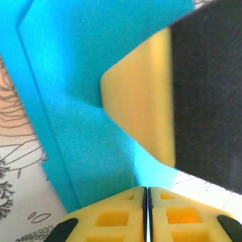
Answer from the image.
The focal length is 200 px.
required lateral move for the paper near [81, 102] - Left
